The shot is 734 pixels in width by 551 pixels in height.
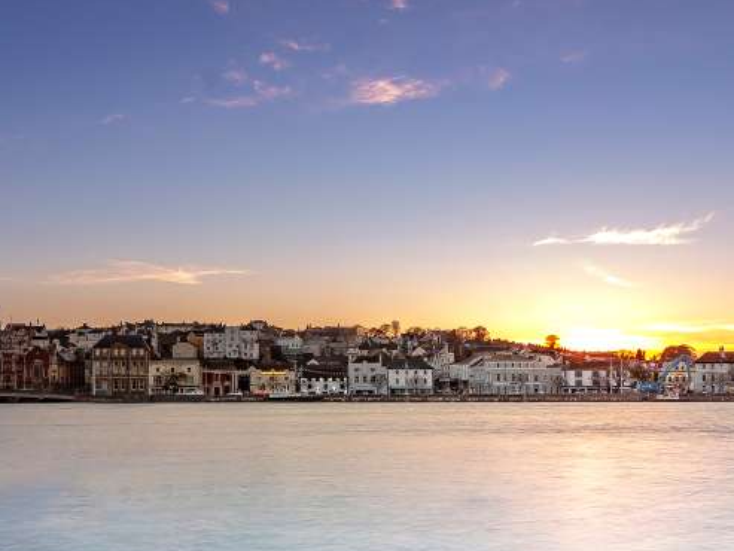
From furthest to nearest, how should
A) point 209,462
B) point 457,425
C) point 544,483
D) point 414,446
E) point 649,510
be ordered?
1. point 457,425
2. point 414,446
3. point 209,462
4. point 544,483
5. point 649,510

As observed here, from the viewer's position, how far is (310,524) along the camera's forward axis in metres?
22.5

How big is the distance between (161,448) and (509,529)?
89.6 feet

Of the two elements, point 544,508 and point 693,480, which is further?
point 693,480

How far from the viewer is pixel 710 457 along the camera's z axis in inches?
1676

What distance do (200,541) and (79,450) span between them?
1070 inches

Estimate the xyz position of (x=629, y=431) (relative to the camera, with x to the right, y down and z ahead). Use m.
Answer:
(15.39, 9.18, 66.77)

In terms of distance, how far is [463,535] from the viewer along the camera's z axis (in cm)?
2131

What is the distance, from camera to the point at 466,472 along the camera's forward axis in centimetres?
3545

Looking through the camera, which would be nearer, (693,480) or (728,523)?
(728,523)

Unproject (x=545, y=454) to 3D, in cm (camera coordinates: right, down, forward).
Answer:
(692, 698, 4395)

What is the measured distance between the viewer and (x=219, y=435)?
5975 cm

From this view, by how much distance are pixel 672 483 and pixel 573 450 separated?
598 inches

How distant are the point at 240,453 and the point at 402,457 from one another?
6.65 m

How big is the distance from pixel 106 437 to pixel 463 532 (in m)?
38.8

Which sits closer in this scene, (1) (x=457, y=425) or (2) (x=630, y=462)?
(2) (x=630, y=462)

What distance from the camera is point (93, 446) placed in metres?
49.1

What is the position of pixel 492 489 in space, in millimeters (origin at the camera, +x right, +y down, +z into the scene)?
(3322, 5702, 30137)

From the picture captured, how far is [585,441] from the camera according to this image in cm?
5454

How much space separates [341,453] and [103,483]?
14484mm

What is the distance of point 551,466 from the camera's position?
38.0 m

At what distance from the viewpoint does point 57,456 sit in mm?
42546

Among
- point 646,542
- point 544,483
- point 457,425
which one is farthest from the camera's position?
point 457,425
